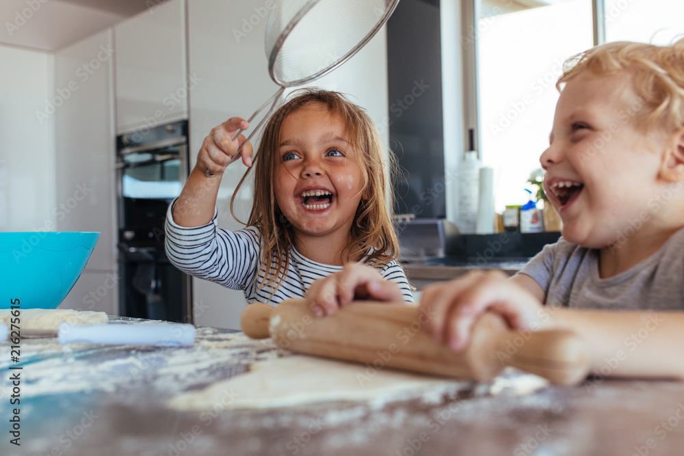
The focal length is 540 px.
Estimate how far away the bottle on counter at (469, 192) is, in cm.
222.3
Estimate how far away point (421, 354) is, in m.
0.432
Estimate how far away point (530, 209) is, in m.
2.033
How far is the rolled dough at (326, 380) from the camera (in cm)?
40.4
